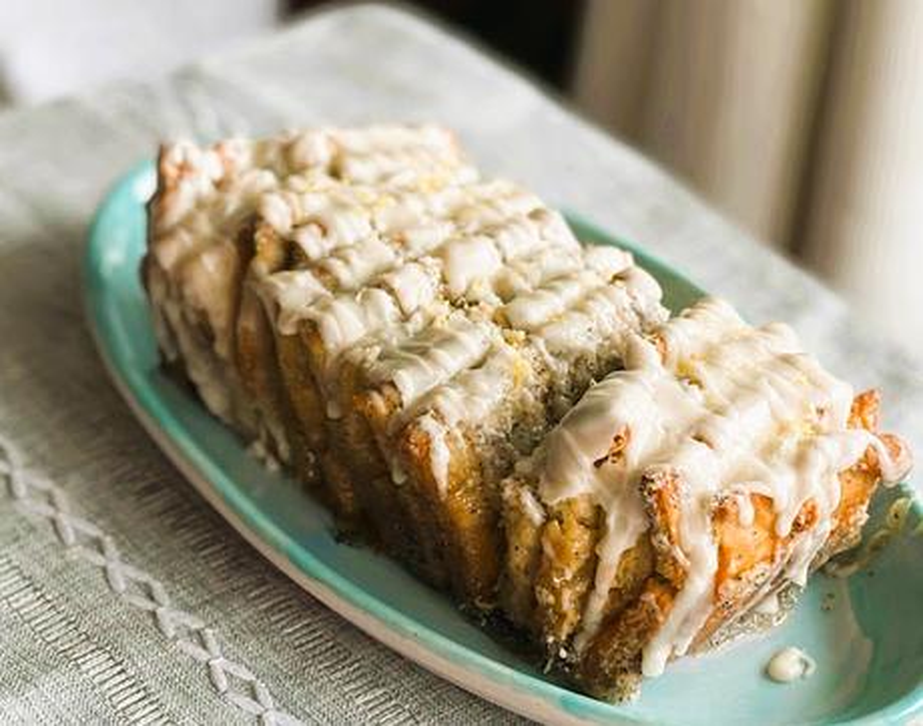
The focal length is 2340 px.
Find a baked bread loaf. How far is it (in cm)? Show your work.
Position in the image: (504, 392)
Edge pixels: (155, 205), (823, 560)
Apparent size = sqrt((823 - 155)^2 + (560 - 205)^2) = 756 px
Real size ≈ 17.5 cm
Depth = focal length * real size / apparent size = 2340 * 17.5 / 756 = 54.2 cm
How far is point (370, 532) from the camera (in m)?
0.56
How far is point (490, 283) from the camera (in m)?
0.56
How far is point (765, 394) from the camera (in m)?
0.53
